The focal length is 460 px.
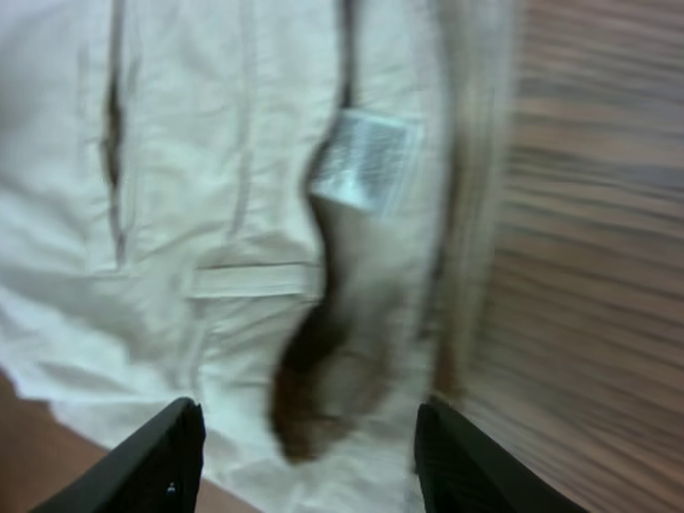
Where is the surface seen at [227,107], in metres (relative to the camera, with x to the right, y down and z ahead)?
(-0.047, -0.061, 0.186)

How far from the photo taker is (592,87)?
0.575 feet

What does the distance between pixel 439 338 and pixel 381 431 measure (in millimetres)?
50

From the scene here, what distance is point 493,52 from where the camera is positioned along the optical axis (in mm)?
186

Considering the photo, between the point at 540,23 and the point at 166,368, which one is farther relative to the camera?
the point at 166,368

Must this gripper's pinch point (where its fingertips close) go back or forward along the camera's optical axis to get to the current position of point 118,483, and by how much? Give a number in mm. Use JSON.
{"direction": "back", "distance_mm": 37}

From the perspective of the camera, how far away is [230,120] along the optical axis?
7.36 inches

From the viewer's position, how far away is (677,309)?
6.92 inches

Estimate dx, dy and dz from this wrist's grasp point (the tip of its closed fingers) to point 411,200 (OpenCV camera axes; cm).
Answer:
(3.3, -5.6, 8.3)

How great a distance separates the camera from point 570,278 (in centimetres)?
18.7

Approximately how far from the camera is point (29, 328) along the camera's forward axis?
0.225m

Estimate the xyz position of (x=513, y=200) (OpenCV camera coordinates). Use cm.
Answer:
(6.9, -2.3, 19.1)

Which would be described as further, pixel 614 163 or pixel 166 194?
pixel 166 194

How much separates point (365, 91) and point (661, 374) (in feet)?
0.503

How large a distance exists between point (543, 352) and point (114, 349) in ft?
0.627

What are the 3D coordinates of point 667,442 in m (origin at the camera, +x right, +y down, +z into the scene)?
(0.123, 0.070, 0.183)

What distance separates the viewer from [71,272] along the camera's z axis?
8.26 inches

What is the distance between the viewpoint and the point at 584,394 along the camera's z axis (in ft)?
0.629

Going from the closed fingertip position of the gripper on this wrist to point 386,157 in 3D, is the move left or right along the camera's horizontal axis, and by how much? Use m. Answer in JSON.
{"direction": "right", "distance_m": 0.024}

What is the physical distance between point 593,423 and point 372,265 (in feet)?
0.357

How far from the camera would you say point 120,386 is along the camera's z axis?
219mm

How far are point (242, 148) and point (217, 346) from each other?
8.4 centimetres

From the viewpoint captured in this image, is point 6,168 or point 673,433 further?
point 6,168

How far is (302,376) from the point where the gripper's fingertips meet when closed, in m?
0.109

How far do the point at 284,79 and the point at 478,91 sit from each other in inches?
3.07
